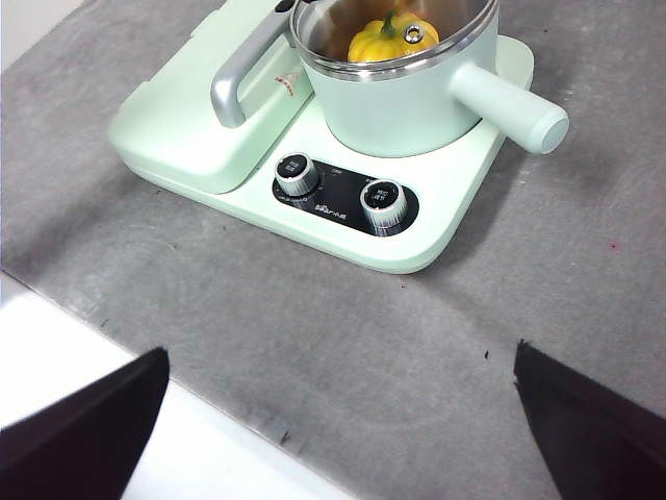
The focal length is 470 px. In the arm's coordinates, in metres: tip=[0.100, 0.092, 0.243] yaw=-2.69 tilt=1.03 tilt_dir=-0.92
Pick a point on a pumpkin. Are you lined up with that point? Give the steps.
Pumpkin: pixel (393, 39)
Going straight down, the gripper lands at: (450, 498)
Offset right in the picture ≈ 0.010 m (measured in the arm's xy plane; from this camera angle, the point appears left of the landing spot)
Offset up in the picture ≈ 0.322 m
Picture right, in the arm's axes = (cos(yaw), sin(yaw)) = (cos(-2.69), sin(-2.69)) = (-0.900, -0.436)
Picture up, in the arm's axes = (-sin(yaw), cos(yaw)) = (0.436, -0.900)
Move = offset right × picture right + offset up × picture up = 0.010 × (-0.900, -0.436) + 0.322 × (0.436, -0.900) = (0.131, -0.294) m
Target = tip + move = (0.100, 0.092) + (0.131, -0.294) = (0.231, -0.202) m
Length of the move = √(0.131² + (-0.294)²) = 0.322 m
Lined up (within 0.02 m)? 0.322 ≥ 0.02, so no
